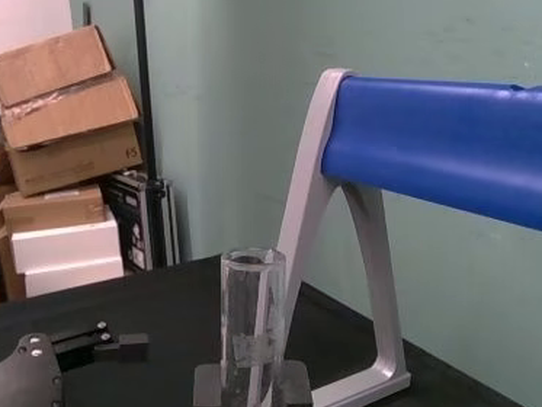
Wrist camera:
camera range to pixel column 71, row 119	5.5 feet.
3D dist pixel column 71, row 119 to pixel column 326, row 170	4.8 feet.
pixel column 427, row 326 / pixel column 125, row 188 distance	3.6 feet.
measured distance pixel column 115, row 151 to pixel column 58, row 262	1.3 feet.
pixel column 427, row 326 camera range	3.1 feet.
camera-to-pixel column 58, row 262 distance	5.5 feet.
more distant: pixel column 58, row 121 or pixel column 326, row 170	Pixel column 58, row 121.
